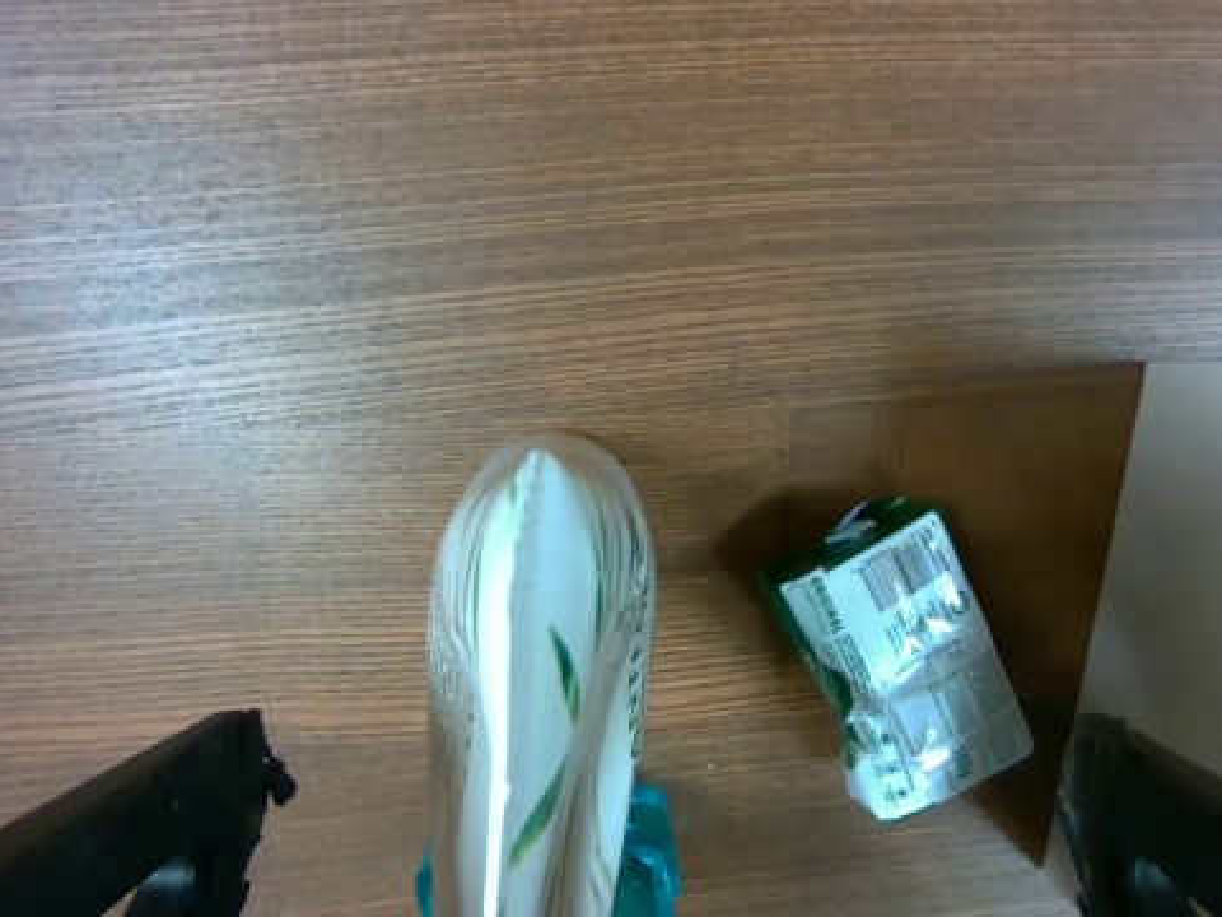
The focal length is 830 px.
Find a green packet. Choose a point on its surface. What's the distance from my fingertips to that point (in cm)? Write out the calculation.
Where the fingertips would meet: pixel (659, 753), depth ≈ 9.5 cm
Green packet: pixel (874, 602), depth ≈ 23.8 cm
Ahead = object depth − fingertip depth = 23.8 − 9.5 = 14.3 cm
Right of the fingertips ≈ 6.0 cm
Down from the fingertips ≈ 0.7 cm
Straight-line distance = √(ahead² + right² + down²) = √(14.3² + 6.0² + 0.7²) = 15.5 cm
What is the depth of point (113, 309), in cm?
23.8
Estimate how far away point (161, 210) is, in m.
0.237
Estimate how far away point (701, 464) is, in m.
0.261
